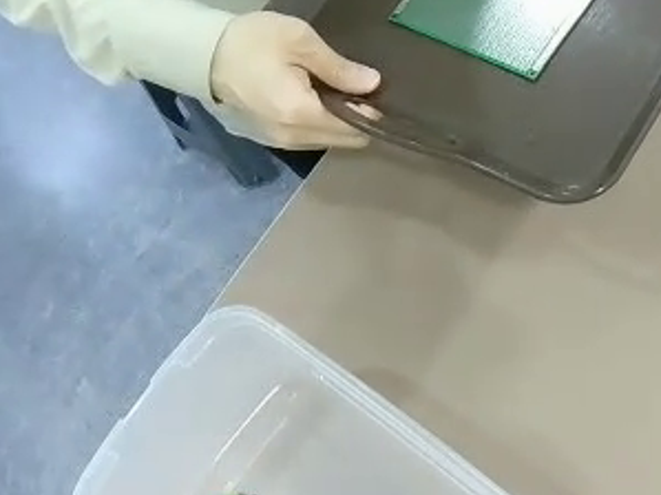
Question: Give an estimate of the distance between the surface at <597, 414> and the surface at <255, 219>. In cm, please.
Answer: about 127.6 cm

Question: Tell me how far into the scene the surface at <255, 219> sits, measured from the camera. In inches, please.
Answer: about 68.3 in

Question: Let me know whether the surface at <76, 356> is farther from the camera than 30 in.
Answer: yep

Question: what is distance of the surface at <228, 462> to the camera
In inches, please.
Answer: about 23.5 in

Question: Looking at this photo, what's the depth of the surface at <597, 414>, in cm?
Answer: about 52.0 cm

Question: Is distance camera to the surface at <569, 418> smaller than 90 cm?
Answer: yep

